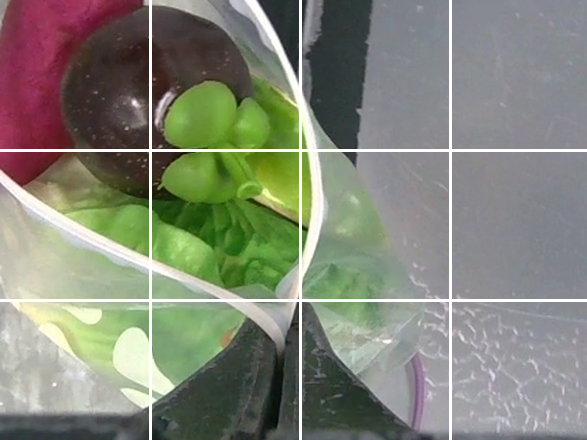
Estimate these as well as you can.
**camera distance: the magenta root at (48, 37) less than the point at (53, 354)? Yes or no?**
yes

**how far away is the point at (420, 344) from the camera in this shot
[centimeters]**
49.6

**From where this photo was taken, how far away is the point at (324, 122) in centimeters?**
48.0

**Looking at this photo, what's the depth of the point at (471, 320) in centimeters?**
50.9

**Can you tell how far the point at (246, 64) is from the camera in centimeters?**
20.1

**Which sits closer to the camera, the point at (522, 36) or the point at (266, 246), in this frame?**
point at (266, 246)

